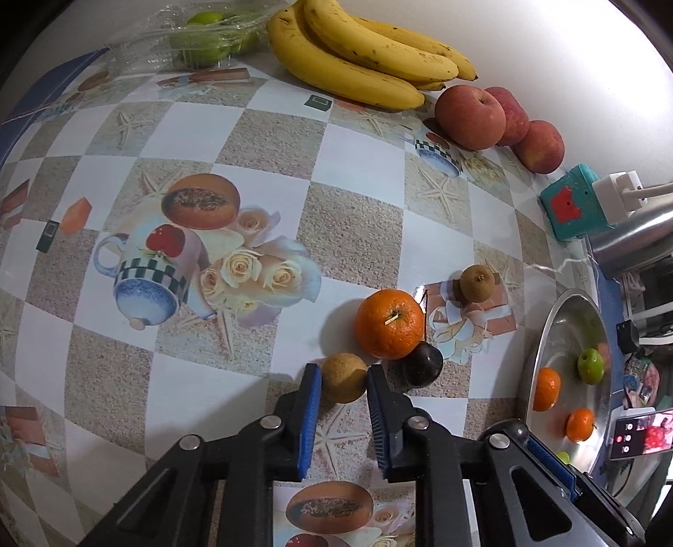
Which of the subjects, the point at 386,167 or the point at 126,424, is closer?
the point at 126,424

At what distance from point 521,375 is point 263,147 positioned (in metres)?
0.27

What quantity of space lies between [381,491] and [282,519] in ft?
0.21

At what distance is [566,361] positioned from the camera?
200 mm

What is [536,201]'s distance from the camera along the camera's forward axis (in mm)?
261

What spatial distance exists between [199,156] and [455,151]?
22.8 cm

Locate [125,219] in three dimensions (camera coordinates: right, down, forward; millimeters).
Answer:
(-137, -40, 132)

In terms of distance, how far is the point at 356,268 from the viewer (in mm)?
163

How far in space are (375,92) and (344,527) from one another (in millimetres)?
330

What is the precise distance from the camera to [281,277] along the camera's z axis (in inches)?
5.87

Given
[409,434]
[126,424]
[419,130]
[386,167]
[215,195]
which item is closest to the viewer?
[409,434]

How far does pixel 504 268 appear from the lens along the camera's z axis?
0.20m

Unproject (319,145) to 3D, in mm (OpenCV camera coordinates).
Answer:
(-12, -94, 182)

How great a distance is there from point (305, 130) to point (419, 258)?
0.13 metres

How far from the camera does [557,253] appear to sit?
0.801 ft

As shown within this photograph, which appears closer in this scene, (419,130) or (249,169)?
(249,169)

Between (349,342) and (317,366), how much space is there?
0.03 m

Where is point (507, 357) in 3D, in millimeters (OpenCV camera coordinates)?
(138, 64, 176)

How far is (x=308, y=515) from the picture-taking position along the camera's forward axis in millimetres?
107

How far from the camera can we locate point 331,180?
0.17 meters

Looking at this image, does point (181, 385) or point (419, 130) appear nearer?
point (181, 385)

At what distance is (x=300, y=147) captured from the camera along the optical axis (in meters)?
0.18

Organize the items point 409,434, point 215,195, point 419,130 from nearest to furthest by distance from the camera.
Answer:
point 409,434
point 215,195
point 419,130
